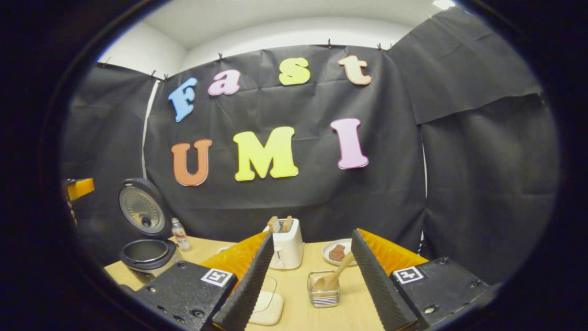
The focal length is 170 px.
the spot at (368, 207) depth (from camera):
82 centimetres.
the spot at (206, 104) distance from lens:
94 centimetres.
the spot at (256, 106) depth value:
95 centimetres.
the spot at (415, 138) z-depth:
81 centimetres.
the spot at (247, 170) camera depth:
91 centimetres.
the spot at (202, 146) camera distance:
91 centimetres.
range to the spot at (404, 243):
79 centimetres.
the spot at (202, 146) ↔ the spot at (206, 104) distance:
33 centimetres.
